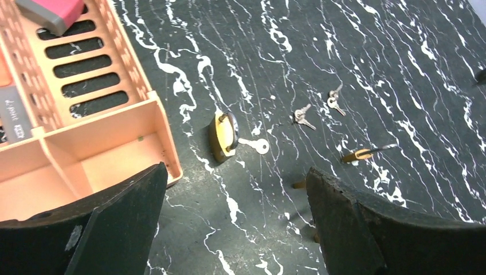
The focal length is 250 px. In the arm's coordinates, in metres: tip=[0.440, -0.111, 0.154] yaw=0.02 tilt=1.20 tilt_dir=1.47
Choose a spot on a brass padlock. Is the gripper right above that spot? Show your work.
Brass padlock: at (223, 129)
Going straight down, the gripper lands at: (198, 191)
Error right in the picture ≈ 0.017 m
Error up in the picture ≈ 0.061 m
Picture right, in the arm's axes = (cos(yaw), sin(yaw)) = (cos(0.02), sin(0.02)) = (1.000, 0.020)
Picture up, in the arm's axes = (-sin(yaw), cos(yaw)) = (-0.020, 1.000)
Move = error right × picture right + error up × picture up = 0.017 × (1.000, 0.020) + 0.061 × (-0.020, 1.000) = (0.016, 0.061) m
Goal = tip + move = (0.440, -0.111) + (0.016, 0.061) = (0.456, -0.050) m
Length of the move = √(0.016² + 0.061²) = 0.063 m
Lined up (within 0.02 m)? 0.063 ≥ 0.02, so no
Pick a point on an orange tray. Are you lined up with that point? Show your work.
Orange tray: at (85, 152)
Going straight down, the gripper lands at: (198, 191)
Error right in the picture ≈ -0.110 m
Error up in the picture ≈ 0.029 m
Picture right, in the arm's axes = (cos(yaw), sin(yaw)) = (cos(0.02), sin(0.02)) = (1.000, 0.020)
Picture up, in the arm's axes = (-sin(yaw), cos(yaw)) = (-0.020, 1.000)
Move = error right × picture right + error up × picture up = -0.110 × (1.000, 0.020) + 0.029 × (-0.020, 1.000) = (-0.111, 0.027) m
Goal = tip + move = (0.440, -0.111) + (-0.111, 0.027) = (0.329, -0.084) m
Length of the move = √((-0.111)² + 0.027²) = 0.114 m
Lined up (within 0.02 m)? 0.114 ≥ 0.02, so no
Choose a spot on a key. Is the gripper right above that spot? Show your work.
Key: at (333, 105)
Going straight down, the gripper lands at: (198, 191)
Error right in the picture ≈ 0.191 m
Error up in the picture ≈ 0.129 m
Picture right, in the arm's axes = (cos(yaw), sin(yaw)) = (cos(0.02), sin(0.02)) = (1.000, 0.020)
Picture up, in the arm's axes = (-sin(yaw), cos(yaw)) = (-0.020, 1.000)
Move = error right × picture right + error up × picture up = 0.191 × (1.000, 0.020) + 0.129 × (-0.020, 1.000) = (0.188, 0.133) m
Goal = tip + move = (0.440, -0.111) + (0.188, 0.133) = (0.628, 0.022) m
Length of the move = √(0.188² + 0.133²) = 0.230 m
Lined up (within 0.02 m)? 0.230 ≥ 0.02, so no
